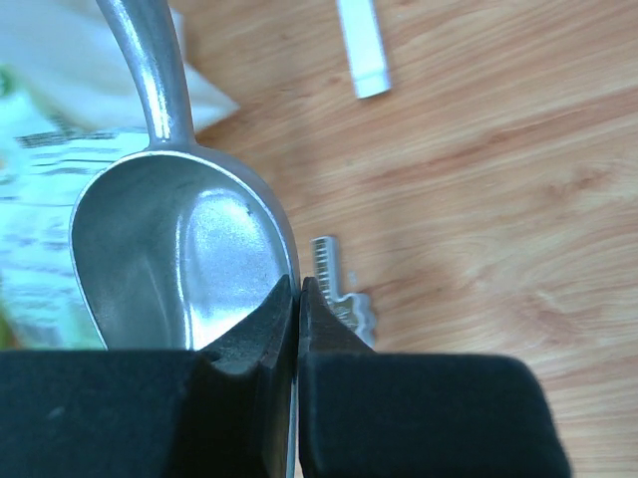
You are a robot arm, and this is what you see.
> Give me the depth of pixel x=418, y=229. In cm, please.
That's 32.0 centimetres.
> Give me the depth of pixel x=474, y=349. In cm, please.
That's 29.0 centimetres.
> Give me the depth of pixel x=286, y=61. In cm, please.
That's 39.8 centimetres.
